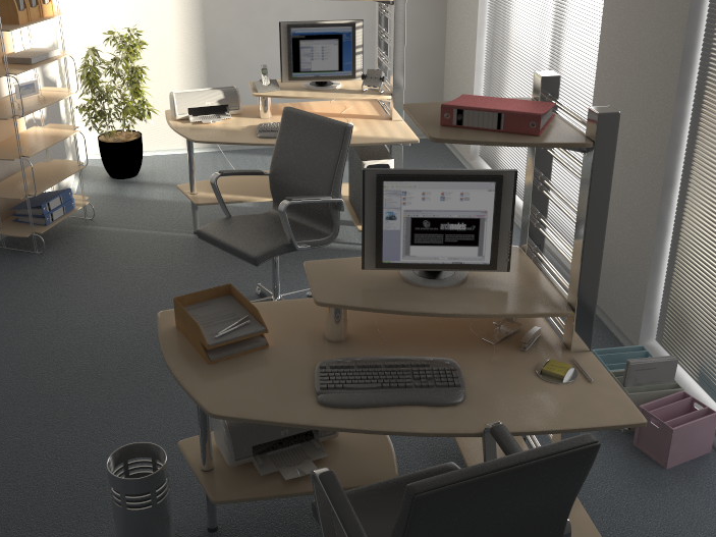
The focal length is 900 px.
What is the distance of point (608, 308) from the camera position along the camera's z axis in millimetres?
4786

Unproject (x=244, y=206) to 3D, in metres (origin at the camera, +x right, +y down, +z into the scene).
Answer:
(-0.79, -0.43, 6.26)

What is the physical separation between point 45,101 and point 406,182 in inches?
129

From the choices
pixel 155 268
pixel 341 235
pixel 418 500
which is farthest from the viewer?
pixel 341 235

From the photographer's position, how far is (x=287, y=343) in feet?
10.3

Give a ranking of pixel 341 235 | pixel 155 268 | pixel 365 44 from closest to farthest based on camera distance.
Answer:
pixel 155 268 → pixel 341 235 → pixel 365 44

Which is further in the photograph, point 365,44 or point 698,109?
point 365,44

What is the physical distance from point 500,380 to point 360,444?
69cm

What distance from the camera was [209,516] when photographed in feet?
10.9

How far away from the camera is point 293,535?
334 centimetres

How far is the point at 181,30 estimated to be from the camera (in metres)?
6.92

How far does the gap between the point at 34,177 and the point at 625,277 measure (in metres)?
3.41

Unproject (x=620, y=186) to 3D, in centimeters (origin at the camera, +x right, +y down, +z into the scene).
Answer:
(130, -40, 453)

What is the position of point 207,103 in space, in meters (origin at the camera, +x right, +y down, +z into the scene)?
(-0.95, -1.04, 5.62)

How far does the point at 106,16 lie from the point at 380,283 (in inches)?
178

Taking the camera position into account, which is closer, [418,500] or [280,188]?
[418,500]

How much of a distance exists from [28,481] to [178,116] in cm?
269

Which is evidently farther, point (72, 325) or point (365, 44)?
point (365, 44)

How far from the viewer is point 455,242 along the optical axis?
315 centimetres

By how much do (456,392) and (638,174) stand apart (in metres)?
1.99

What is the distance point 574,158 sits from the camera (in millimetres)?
3012

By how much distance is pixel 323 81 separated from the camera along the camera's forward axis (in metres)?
5.66

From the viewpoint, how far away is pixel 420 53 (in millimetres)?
7355
